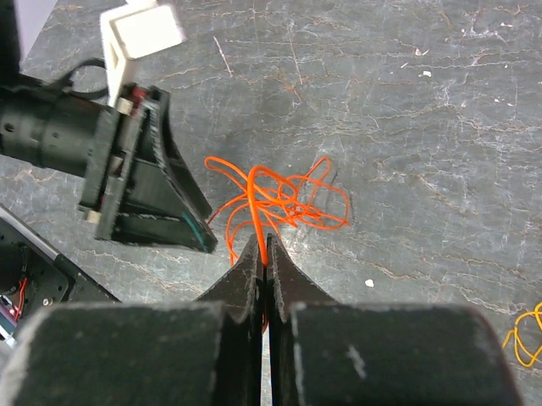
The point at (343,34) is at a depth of 0.350 m.
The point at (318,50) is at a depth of 0.356 m.
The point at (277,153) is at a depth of 0.346 m.
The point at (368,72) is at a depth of 0.331 m.
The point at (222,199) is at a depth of 0.356 m.
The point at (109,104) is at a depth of 0.213 m.
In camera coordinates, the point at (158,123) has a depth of 0.205 m.
